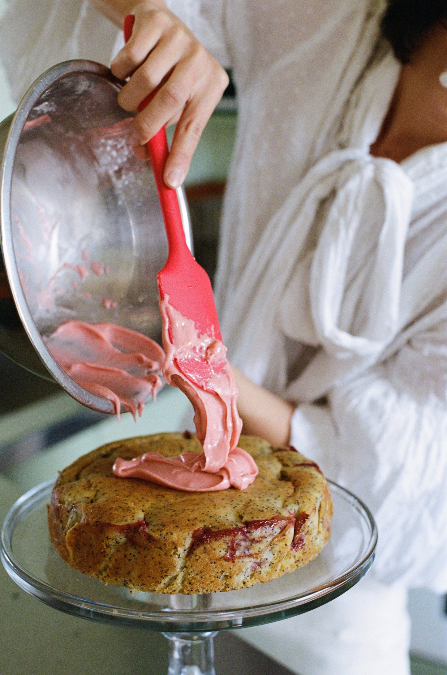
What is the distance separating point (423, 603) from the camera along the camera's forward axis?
4.51ft

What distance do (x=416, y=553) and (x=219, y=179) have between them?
1235 millimetres

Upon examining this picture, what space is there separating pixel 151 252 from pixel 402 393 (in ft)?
1.25

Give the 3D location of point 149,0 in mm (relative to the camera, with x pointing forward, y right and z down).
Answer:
(590, -74, -339)

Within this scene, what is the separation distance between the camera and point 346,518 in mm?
565

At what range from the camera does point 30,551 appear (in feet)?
1.65

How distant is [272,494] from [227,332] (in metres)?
0.42

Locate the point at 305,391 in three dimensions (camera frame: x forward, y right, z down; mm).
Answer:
(853, 120, 78)

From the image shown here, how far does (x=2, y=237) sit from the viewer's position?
391mm

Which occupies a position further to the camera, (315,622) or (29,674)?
(315,622)

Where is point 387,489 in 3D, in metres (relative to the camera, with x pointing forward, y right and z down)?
(0.75, 0.21, 0.20)

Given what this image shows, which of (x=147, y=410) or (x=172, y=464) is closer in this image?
(x=172, y=464)

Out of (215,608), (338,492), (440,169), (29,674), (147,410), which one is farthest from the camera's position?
(147,410)

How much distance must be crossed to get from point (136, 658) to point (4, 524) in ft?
0.62

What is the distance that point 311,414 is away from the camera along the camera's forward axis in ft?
2.71

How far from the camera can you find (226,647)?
2.09 ft

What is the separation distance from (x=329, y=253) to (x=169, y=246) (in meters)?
0.30

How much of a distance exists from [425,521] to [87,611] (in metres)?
0.50

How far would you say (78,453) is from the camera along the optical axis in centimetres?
114

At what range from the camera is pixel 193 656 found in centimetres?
52

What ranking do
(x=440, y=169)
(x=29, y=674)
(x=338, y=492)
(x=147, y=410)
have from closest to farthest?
(x=29, y=674) < (x=338, y=492) < (x=440, y=169) < (x=147, y=410)

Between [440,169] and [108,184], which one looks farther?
[440,169]

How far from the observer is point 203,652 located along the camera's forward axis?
1.70ft
